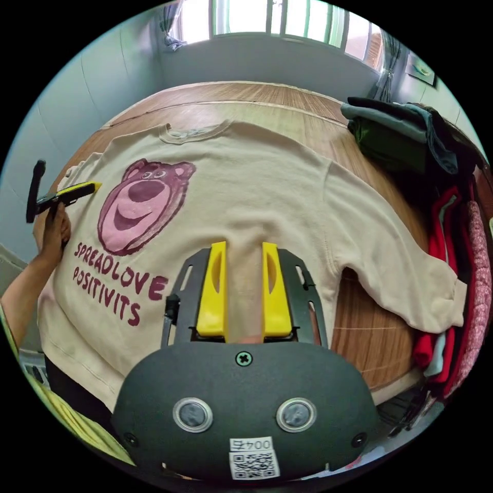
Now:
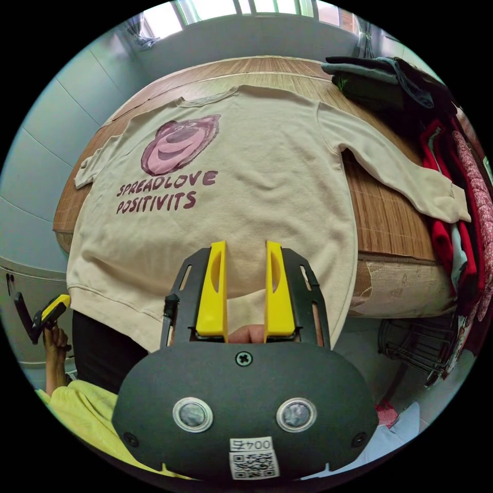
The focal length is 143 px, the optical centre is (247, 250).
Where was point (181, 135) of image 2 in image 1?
[144, 190]
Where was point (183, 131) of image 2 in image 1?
[147, 184]
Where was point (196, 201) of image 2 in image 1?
[140, 318]
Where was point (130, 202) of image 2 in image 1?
[84, 272]
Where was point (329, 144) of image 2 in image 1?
[330, 251]
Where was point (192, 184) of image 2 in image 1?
[137, 290]
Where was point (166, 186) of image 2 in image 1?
[113, 274]
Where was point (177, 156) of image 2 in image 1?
[130, 230]
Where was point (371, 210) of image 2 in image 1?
[351, 351]
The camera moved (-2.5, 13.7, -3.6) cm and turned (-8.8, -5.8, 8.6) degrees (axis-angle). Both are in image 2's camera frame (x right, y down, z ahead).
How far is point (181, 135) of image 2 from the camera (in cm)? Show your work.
Same point in image 1: (144, 190)
Lens distortion: too large to triangulate
Depth by eye ≈ 22.0 cm
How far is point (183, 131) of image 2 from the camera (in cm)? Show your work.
Same point in image 1: (147, 184)
Lens distortion: too large to triangulate
Depth by eye ≈ 22.3 cm
